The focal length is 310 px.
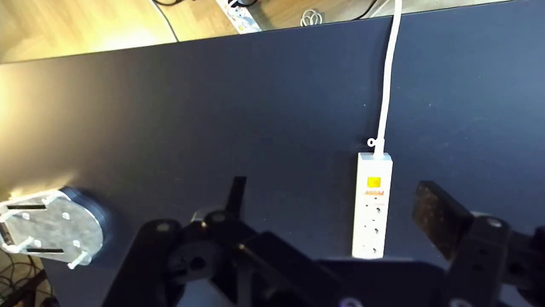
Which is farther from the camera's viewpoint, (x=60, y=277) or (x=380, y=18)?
(x=60, y=277)

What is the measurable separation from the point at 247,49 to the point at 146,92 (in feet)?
0.656

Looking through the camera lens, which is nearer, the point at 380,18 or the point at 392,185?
the point at 380,18

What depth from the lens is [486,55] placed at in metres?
0.453

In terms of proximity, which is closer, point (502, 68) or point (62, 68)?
point (502, 68)

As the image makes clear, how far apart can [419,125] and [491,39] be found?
0.494 ft

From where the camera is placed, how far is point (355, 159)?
0.538m

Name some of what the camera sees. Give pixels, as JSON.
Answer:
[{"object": "white cable", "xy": [388, 72]}]

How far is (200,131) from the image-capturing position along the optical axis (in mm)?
565

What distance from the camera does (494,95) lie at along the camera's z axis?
1.542 feet

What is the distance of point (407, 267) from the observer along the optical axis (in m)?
0.094

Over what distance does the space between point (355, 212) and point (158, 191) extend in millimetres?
384

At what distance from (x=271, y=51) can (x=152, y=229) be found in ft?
1.437

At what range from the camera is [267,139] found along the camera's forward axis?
1.805 feet

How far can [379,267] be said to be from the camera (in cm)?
9.4

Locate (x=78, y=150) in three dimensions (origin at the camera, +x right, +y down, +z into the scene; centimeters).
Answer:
(-38.9, -1.0, 62.1)

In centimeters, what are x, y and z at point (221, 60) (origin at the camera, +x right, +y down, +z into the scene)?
(-8.8, -15.6, 51.6)

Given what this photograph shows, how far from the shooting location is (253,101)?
1.740 ft
